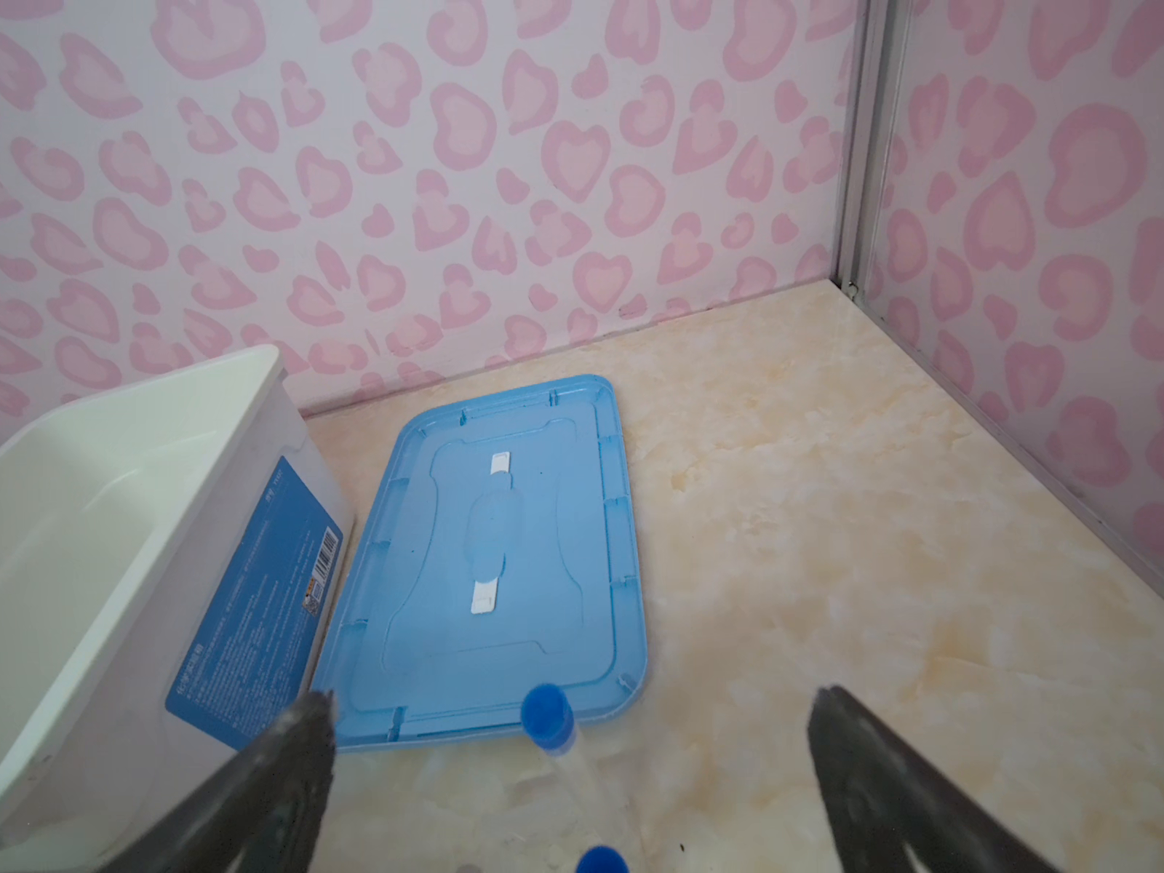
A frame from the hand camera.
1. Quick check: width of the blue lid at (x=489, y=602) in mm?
About 248 mm across.
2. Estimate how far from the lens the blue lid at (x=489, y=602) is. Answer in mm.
That's 378 mm.
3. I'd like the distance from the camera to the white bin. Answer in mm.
Estimated at 384 mm.
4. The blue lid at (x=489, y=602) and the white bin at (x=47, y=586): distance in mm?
Looks like 349 mm.
